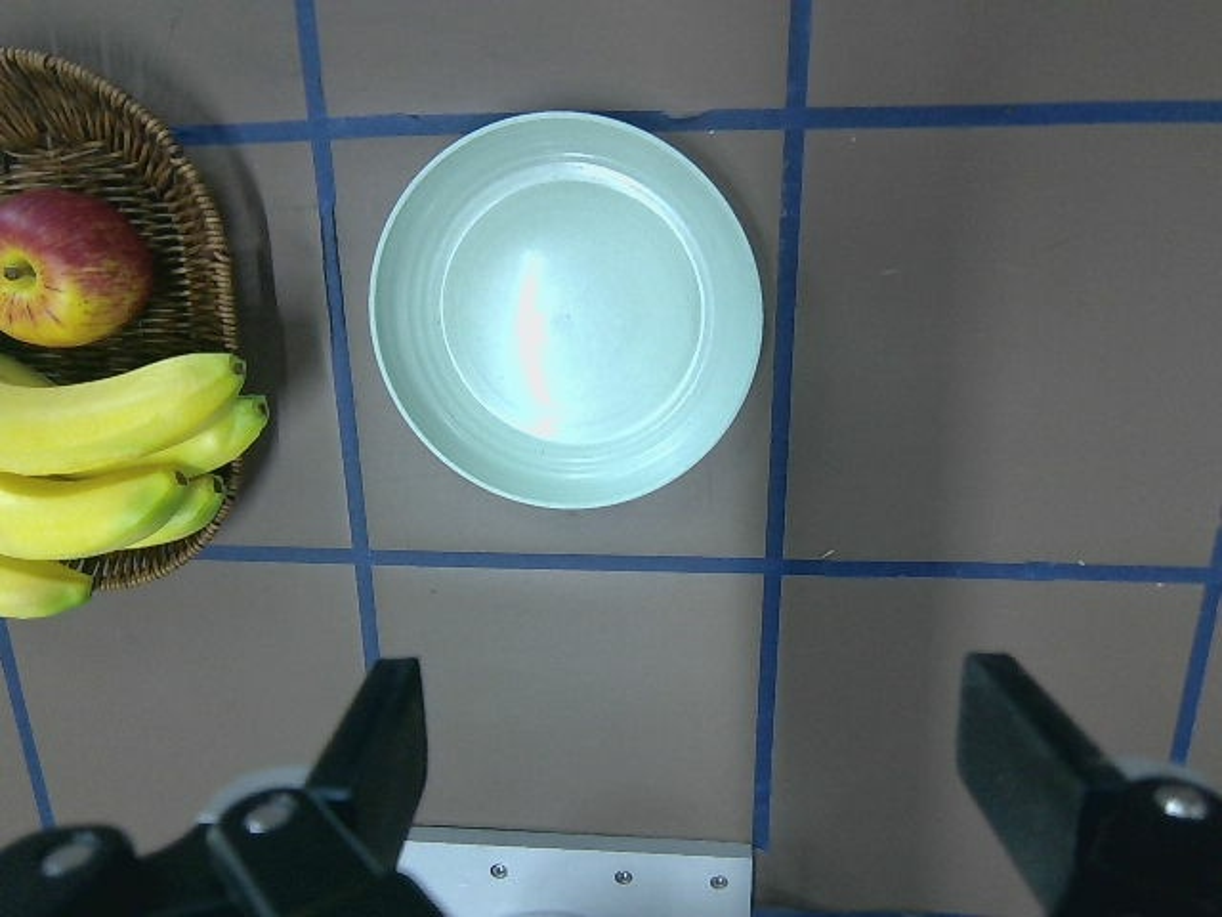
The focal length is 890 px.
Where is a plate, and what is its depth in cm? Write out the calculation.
Location: (566, 314)
Edge pixels: (566, 111), (566, 507)
Size in pixels = 507 − 111 = 396 px
Real size ≈ 19.9 cm
Distance = focal length × real size ÷ size in pixels = 890 × 19.9 ÷ 396 = 44.7 cm
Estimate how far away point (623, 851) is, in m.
0.56
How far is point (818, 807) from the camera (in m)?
0.55
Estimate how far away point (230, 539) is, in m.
0.53
